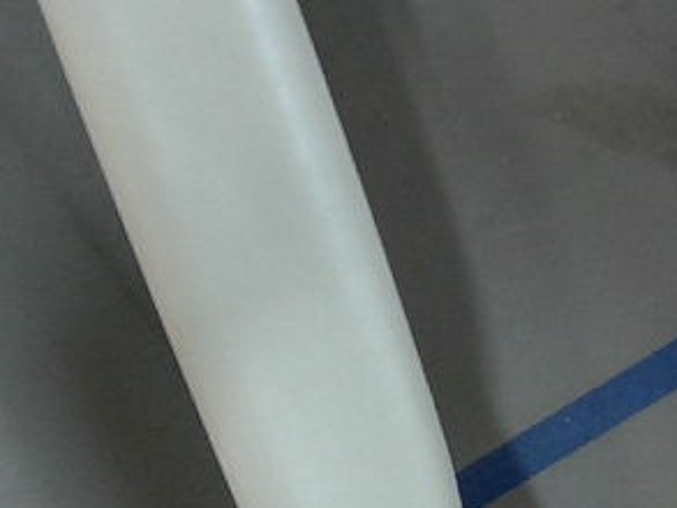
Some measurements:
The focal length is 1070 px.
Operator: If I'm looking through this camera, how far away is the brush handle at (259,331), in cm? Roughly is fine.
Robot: 17 centimeters from the camera.
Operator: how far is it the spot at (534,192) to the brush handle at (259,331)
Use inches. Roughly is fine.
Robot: Around 3 inches, point to point.
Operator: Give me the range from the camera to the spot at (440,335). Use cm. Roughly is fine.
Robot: It's roughly 23 centimeters from the lens.
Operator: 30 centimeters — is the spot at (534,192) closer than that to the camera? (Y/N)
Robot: Y
